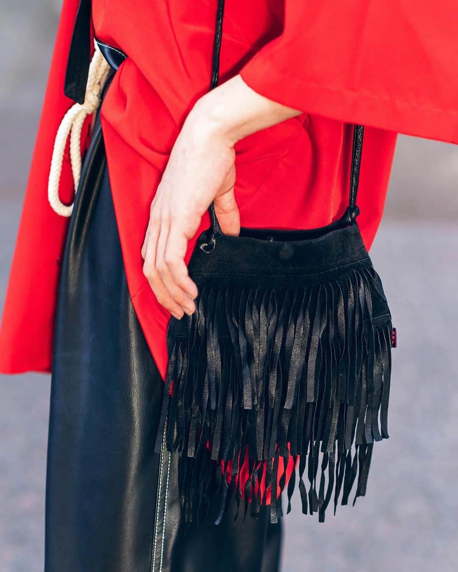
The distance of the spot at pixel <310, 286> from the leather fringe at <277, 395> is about 87mm.
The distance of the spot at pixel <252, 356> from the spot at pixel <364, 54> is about 238mm.
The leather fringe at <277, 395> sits 705mm from the camera.
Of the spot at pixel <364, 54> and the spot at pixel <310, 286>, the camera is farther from the spot at pixel <310, 286>.
